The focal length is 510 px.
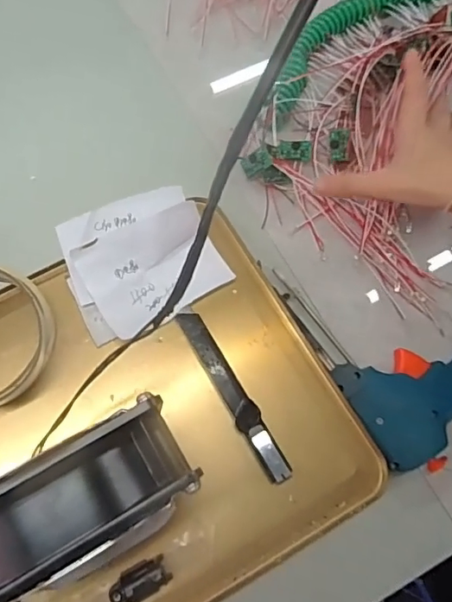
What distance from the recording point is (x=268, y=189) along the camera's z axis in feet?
1.51

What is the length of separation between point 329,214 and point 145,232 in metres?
0.18

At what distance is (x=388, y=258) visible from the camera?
45.5cm

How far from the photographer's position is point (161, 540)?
0.31 meters

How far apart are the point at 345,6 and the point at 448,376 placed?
363 mm

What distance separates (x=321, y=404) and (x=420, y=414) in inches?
3.87

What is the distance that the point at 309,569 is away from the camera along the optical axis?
0.38 meters

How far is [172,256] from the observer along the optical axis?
36.4cm

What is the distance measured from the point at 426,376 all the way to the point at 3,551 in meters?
0.32

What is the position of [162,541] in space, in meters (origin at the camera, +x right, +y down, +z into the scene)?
(-0.041, 0.146, 0.310)

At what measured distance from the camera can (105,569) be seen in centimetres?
29.9

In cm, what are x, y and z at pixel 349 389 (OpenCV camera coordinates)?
(8.7, 6.5, 39.4)

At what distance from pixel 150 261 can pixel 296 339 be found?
116 mm

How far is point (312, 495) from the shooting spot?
33.2cm

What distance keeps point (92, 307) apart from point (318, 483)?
186 millimetres

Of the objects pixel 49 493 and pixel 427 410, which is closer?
pixel 49 493

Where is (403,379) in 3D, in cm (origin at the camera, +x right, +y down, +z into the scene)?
(12.9, 5.9, 41.0)

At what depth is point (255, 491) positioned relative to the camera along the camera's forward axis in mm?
328

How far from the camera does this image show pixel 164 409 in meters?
0.34
